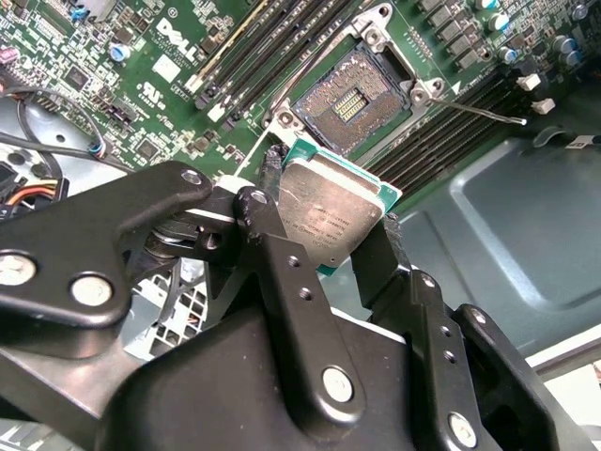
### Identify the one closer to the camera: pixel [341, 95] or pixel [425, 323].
Pixel [425, 323] is nearer the lens.

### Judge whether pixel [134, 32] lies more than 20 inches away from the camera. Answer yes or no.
No

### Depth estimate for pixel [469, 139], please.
Somewhere near 9.9 inches.

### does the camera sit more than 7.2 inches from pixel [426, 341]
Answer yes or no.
No

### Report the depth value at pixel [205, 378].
2.4 inches.

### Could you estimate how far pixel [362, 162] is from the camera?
10.2 inches or so.

